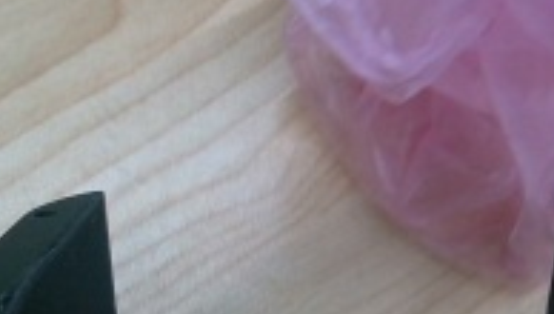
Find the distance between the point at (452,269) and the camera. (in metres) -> It's about 0.120 metres away.
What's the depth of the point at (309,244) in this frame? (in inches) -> About 5.0 inches.
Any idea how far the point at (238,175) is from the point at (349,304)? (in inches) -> Approximately 1.5 inches.
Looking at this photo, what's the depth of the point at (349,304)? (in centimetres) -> Roughly 12.0 centimetres from the viewpoint.
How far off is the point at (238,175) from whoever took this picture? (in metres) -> 0.137 metres or so.
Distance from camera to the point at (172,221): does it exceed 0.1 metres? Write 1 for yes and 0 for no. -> 1
